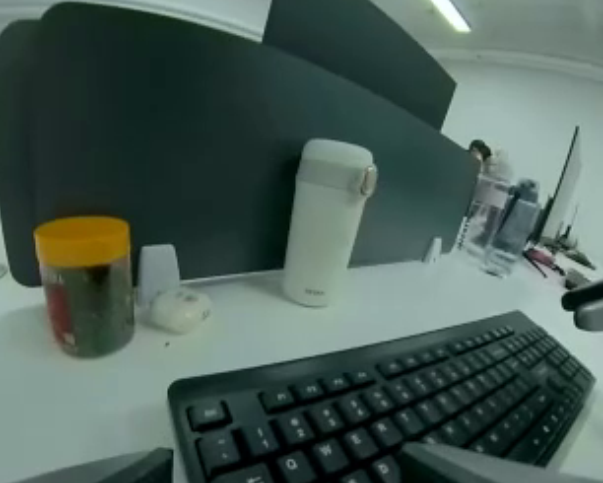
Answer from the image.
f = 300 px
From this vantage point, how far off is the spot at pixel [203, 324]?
24.1 cm
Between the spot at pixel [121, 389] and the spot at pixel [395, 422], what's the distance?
17.1 cm
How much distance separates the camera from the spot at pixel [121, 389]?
15.1 cm
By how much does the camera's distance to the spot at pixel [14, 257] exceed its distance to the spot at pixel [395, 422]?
4.2 cm
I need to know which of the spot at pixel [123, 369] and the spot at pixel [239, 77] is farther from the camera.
The spot at pixel [239, 77]
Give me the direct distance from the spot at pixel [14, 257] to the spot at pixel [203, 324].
17.6 cm
